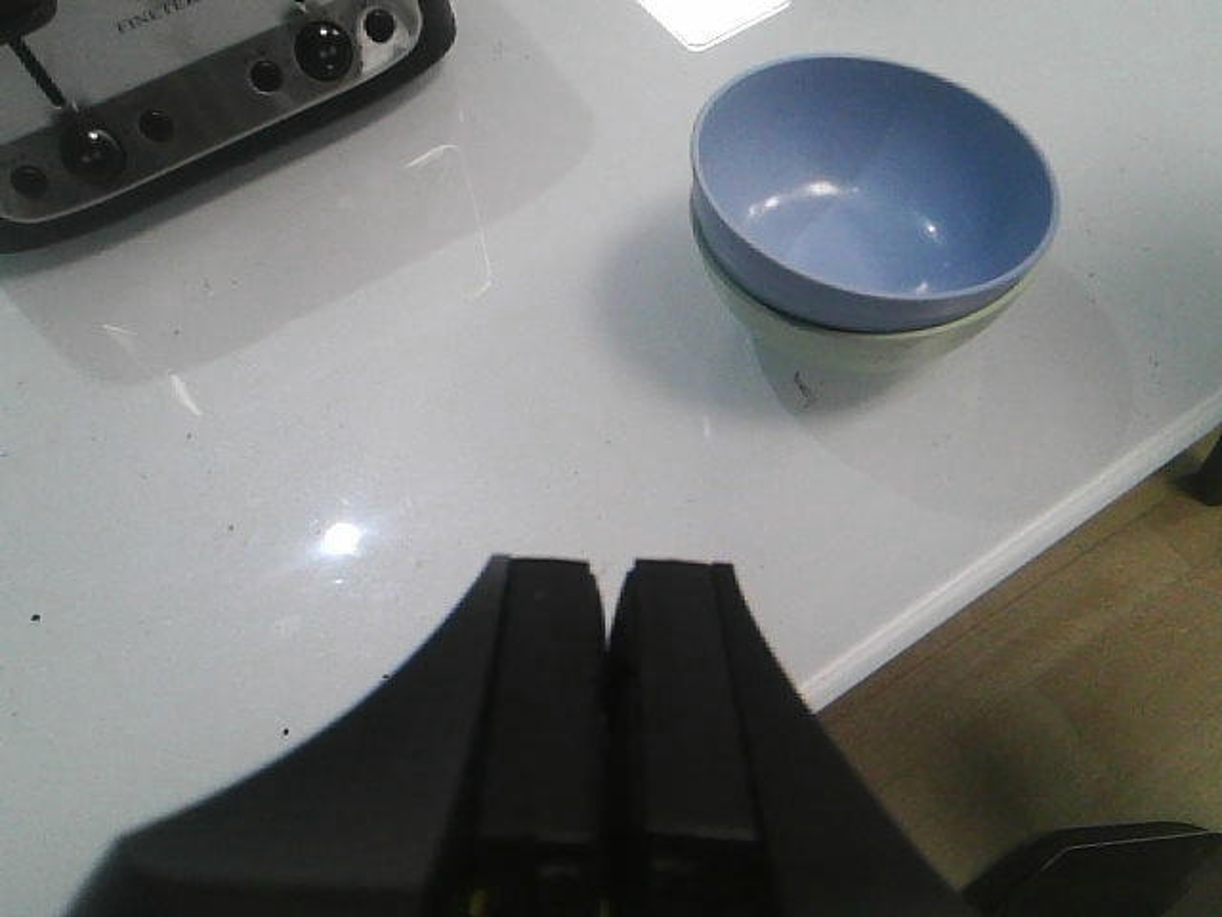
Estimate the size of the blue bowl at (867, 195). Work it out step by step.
Real span ≈ 13.2 cm
Edges: (694, 193), (1056, 193)
Apparent span = 1056 − 694 = 362 px
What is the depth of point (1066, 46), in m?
0.47
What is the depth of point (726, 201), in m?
0.38
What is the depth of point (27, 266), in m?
0.46
